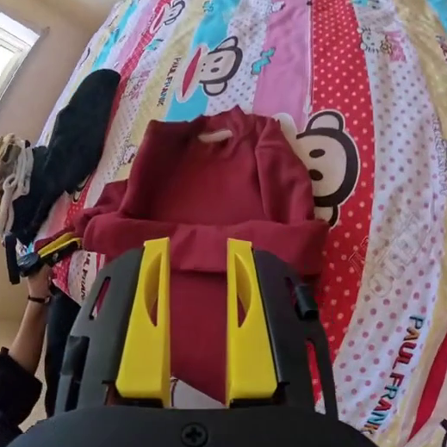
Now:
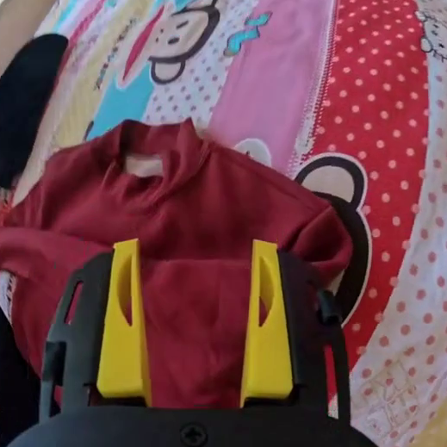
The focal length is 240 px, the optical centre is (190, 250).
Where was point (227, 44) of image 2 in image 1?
[252, 68]
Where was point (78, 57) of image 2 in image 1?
[135, 86]
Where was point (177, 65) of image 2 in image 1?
[222, 84]
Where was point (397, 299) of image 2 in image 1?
[379, 165]
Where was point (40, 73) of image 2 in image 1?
[102, 99]
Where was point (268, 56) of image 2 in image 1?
[278, 72]
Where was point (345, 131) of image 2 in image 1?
[327, 99]
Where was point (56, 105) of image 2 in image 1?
[121, 121]
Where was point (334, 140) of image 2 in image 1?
[322, 104]
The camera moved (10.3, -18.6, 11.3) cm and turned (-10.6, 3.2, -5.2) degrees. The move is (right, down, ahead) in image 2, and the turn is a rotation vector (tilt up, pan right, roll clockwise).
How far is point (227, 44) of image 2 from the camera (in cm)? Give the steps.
Same point in image 1: (252, 68)
Lens distortion: too large to triangulate
Estimated depth: about 24.5 cm
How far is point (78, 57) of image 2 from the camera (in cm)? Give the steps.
Same point in image 1: (135, 86)
Lens distortion: too large to triangulate
Estimated depth: about 41.3 cm
